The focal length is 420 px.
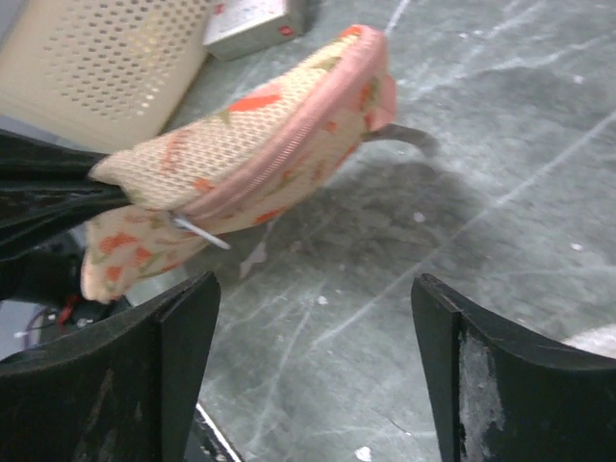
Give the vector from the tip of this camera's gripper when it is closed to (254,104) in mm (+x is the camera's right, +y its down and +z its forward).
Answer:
(-22, -64, 3)

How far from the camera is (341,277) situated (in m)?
0.311

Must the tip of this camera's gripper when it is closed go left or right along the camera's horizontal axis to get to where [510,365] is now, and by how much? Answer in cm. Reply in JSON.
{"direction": "right", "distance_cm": 3.1}

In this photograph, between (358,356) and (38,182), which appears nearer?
(38,182)

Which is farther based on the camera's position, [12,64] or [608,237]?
[12,64]

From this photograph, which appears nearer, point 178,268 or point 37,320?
point 178,268

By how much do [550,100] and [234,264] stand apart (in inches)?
10.88

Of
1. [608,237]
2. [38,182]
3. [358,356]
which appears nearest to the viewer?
[38,182]

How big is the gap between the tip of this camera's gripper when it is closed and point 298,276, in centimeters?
18.6

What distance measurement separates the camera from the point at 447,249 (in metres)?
0.270

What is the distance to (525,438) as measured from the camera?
63mm

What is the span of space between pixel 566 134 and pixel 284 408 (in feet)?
0.873

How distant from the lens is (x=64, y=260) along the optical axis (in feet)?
1.656

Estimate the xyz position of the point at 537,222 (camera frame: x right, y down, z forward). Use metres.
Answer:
(0.138, -0.005, 0.242)

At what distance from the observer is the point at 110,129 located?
467 mm

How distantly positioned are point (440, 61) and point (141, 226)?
0.801 ft

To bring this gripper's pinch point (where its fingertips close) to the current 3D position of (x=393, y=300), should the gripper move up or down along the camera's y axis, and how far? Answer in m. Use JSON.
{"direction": "down", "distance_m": 0.030}

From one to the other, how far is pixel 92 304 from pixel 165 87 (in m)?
0.257

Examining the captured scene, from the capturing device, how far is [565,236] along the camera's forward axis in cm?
23.2

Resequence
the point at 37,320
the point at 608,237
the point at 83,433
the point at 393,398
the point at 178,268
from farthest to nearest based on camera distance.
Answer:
the point at 37,320, the point at 178,268, the point at 393,398, the point at 608,237, the point at 83,433

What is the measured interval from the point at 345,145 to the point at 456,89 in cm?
16.6

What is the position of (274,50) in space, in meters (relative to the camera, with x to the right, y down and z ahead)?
(-0.034, -0.186, 0.430)

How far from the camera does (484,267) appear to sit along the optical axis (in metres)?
0.253

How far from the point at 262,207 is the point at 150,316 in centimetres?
7.4

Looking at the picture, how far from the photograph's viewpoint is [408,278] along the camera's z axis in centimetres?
28.0

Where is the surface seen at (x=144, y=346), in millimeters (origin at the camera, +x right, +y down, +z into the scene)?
(-35, 25, 93)

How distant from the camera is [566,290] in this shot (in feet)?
0.734
